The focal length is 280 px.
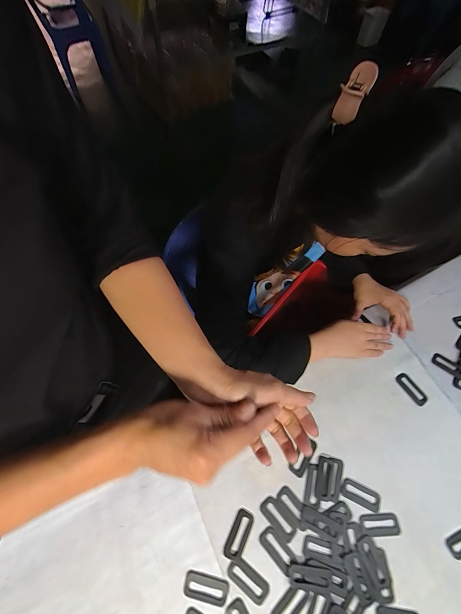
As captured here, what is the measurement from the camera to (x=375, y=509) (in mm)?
431

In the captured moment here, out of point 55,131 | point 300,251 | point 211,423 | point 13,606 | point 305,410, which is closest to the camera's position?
point 55,131

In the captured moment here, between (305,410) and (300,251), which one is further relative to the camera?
(300,251)

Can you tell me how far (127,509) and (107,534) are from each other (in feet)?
0.127

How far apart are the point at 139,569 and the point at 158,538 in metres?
0.040

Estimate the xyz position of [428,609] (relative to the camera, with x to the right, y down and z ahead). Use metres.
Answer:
(0.270, 0.413, 0.384)

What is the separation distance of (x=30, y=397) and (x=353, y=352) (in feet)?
1.548

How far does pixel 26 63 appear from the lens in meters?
0.152

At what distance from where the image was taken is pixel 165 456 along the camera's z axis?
0.711ft

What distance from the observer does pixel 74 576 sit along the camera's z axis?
38.4 centimetres

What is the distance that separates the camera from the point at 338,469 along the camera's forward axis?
0.451 meters

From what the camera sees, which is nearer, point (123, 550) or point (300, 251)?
point (123, 550)

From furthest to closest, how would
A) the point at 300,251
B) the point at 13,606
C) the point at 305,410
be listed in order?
the point at 300,251
the point at 13,606
the point at 305,410

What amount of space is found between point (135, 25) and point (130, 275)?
2.127 metres

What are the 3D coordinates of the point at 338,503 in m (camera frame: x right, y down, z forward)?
(0.166, 0.301, 0.431)

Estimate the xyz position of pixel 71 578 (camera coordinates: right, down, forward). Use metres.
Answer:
(-0.216, 0.369, 0.383)

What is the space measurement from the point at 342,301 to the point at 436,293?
0.792 ft

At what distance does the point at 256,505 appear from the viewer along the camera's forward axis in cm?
42.5

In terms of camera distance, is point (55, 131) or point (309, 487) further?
point (309, 487)

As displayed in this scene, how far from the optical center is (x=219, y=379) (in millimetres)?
255

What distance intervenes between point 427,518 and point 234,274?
1.556 feet

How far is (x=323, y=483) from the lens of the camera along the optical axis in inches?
17.36

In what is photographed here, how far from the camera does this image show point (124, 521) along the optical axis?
0.411 metres
